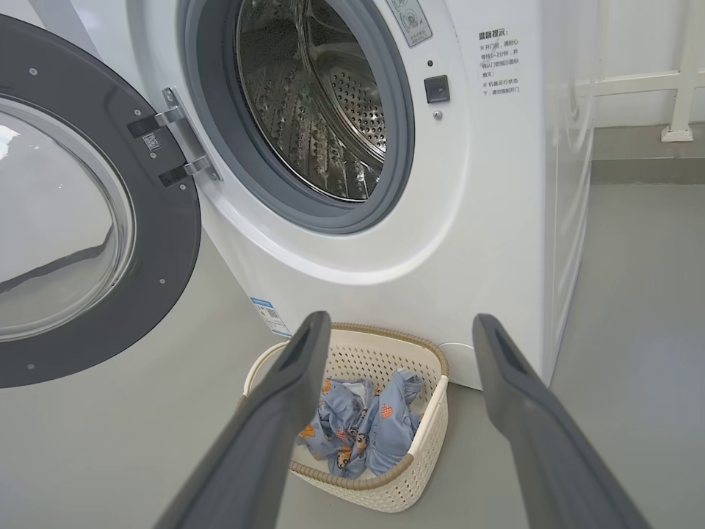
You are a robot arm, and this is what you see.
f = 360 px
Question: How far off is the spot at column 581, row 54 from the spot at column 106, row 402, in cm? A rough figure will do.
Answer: 109 cm

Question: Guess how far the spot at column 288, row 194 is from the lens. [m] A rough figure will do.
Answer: 0.55 m

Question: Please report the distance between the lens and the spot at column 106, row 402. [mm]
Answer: 845 mm

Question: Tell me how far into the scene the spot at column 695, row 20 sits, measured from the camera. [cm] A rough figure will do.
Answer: 68 cm

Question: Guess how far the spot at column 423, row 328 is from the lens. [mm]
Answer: 512 mm

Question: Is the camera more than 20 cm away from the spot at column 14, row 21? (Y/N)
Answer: Y

